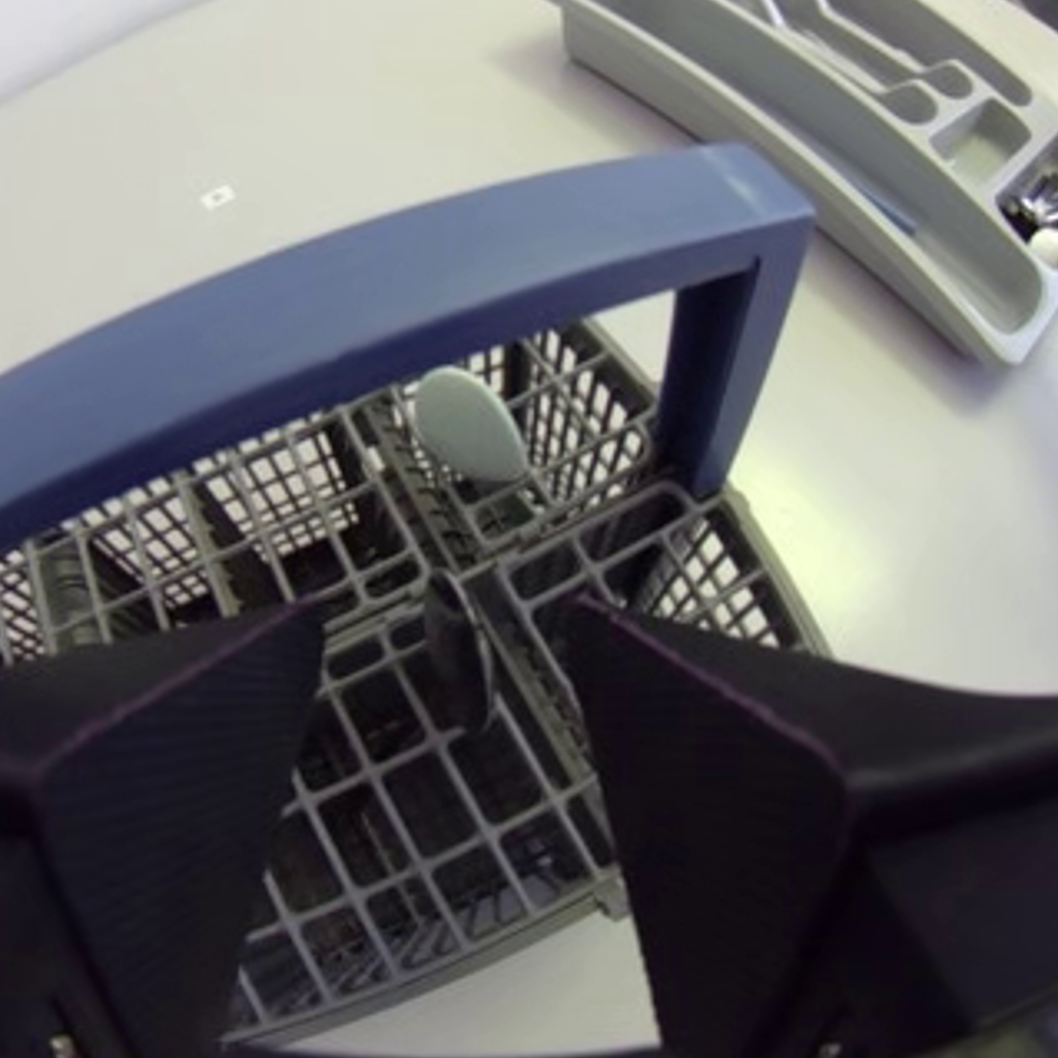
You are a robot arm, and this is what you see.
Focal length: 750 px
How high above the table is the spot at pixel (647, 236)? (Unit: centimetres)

20.7

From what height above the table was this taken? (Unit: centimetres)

27.0

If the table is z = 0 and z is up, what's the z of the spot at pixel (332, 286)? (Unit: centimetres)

21.1

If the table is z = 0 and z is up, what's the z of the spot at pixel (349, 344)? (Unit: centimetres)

21.0

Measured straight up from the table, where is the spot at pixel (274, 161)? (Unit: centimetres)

0.0

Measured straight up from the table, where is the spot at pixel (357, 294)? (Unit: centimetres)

21.1

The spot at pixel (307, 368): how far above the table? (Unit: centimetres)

21.1

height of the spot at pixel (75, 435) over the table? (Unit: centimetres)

21.3

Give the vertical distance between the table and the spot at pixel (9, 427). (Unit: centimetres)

21.3

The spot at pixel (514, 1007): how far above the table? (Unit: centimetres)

0.0

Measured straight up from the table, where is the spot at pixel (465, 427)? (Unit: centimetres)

12.7

